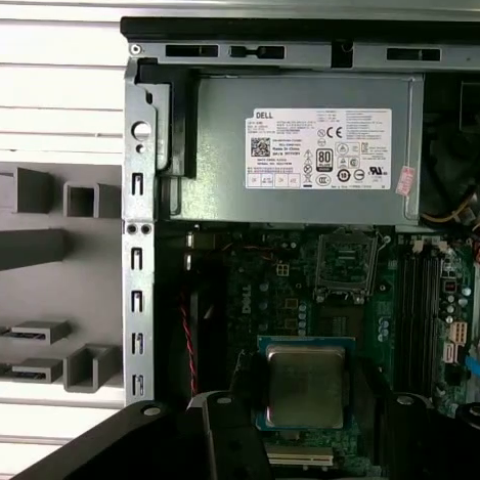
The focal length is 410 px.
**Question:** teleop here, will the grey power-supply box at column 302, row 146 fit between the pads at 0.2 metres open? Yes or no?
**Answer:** Yes.

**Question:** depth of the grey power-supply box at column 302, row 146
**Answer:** Roughly 21.6 centimetres.

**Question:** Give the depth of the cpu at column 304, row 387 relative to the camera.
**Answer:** Roughly 15.3 centimetres.

